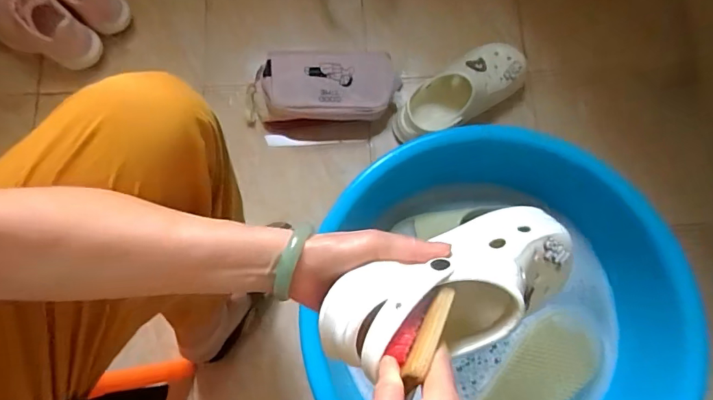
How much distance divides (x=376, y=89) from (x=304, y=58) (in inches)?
5.14

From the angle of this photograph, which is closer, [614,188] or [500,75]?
[614,188]

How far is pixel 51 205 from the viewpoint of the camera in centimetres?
31.4

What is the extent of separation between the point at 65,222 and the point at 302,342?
0.344 meters

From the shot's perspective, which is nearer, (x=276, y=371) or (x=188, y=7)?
(x=276, y=371)

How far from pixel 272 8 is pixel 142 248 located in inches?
29.17

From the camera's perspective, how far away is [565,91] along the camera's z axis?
864 mm

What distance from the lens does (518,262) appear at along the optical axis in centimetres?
37.7

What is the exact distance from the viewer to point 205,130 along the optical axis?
383 mm

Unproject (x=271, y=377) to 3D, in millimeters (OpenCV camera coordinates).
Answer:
(-133, 279, 730)

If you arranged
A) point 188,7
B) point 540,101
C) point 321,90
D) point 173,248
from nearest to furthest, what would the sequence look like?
point 173,248
point 321,90
point 540,101
point 188,7

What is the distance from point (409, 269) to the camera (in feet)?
1.184

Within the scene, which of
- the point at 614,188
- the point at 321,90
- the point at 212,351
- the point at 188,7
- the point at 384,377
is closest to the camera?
the point at 384,377

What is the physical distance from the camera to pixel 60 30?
80.0cm

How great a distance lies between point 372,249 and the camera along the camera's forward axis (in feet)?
1.192

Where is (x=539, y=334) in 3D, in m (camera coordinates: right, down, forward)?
(0.268, 0.197, 0.676)

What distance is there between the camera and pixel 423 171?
26.27 inches

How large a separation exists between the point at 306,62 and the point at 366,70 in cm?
10.1

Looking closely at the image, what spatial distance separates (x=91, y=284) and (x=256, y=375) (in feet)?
1.507

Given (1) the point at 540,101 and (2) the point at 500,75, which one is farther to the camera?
(1) the point at 540,101

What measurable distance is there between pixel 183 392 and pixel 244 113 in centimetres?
47.8

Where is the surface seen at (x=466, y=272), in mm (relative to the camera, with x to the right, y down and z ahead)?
(84, 55, 355)

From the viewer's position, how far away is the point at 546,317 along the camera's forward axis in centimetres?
68.1
